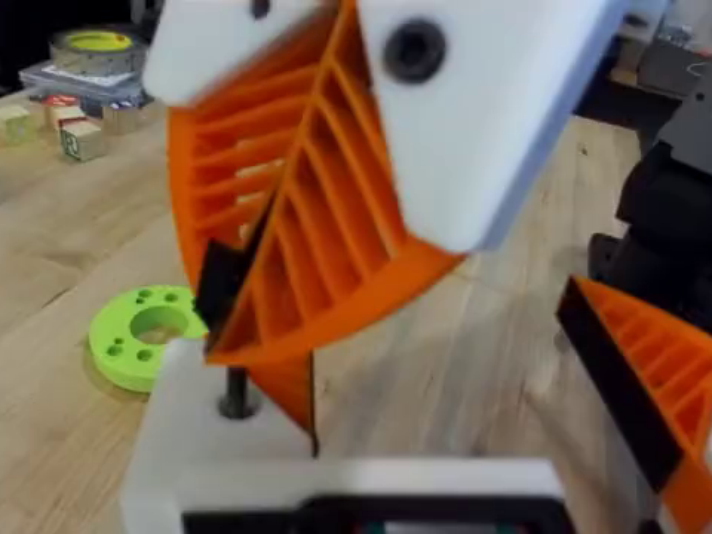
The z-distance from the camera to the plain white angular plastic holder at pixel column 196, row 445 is 0.114 metres.
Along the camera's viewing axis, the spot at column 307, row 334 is 0.125 metres out.
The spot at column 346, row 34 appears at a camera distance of 0.118 metres.
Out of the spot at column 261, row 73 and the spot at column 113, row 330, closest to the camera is the spot at column 261, row 73.
